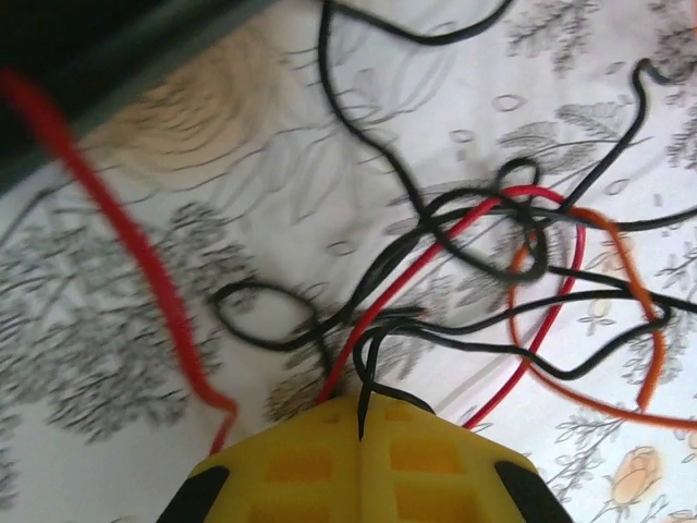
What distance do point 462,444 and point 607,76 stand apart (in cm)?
8.7

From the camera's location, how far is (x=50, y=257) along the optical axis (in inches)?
2.83

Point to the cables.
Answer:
(151, 274)

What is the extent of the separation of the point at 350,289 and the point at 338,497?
0.134ft

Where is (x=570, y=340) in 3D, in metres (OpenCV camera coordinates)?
(0.056, 0.020, 0.108)

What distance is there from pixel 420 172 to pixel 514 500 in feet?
0.197

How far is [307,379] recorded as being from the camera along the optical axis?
0.089m

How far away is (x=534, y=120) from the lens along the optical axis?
93mm

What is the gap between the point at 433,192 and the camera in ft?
0.294

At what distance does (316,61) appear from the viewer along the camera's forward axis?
78 millimetres

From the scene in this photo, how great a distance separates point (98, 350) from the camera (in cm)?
7.7

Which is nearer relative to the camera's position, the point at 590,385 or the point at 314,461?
the point at 314,461

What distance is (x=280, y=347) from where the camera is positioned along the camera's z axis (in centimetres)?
8.6

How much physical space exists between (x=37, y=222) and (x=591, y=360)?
4.99 inches

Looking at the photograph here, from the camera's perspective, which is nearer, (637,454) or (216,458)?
(216,458)

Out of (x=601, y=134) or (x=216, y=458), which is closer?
(x=216, y=458)

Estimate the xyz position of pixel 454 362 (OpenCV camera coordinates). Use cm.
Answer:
(2.4, 2.3, 9.9)

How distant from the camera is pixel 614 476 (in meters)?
0.122
